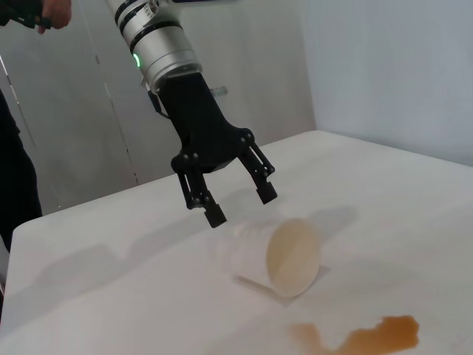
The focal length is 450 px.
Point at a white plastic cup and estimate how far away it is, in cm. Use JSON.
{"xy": [275, 254], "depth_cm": 44.1}
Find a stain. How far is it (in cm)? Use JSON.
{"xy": [395, 334], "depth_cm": 33.6}
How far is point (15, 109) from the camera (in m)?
1.575
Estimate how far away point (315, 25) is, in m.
0.806
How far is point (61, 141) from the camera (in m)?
1.654
